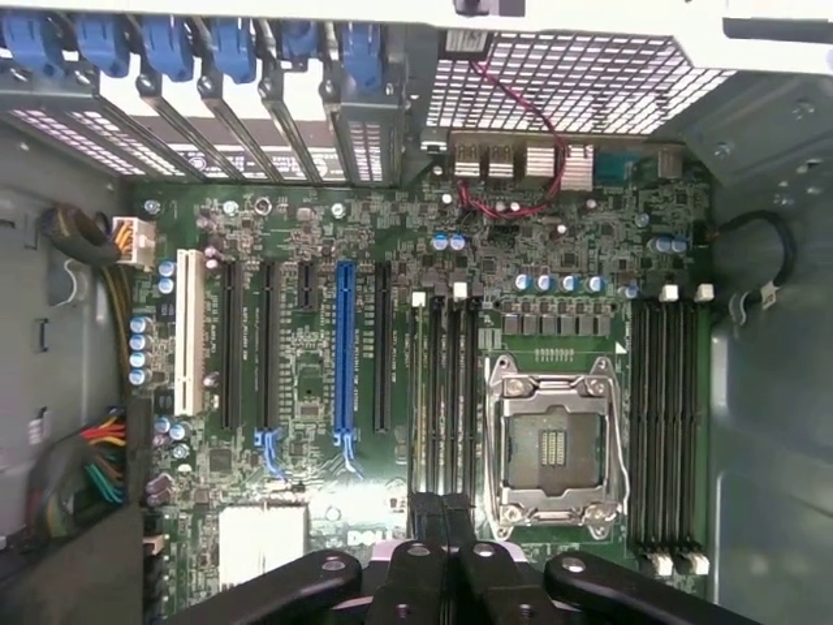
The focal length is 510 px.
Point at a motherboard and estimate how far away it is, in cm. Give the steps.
Position in the image: (352, 350)
Edges: (153, 399), (706, 381)
Span in the image = sqrt((706 - 153)^2 + (399 - 381)^2) = 553 px
Physical span: about 30.9 cm
Depth = focal length * physical span / span in the image = 510 * 30.9 / 553 = 28.5 cm
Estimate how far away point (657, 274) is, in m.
0.290
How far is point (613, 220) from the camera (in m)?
0.291
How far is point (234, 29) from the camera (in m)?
0.157
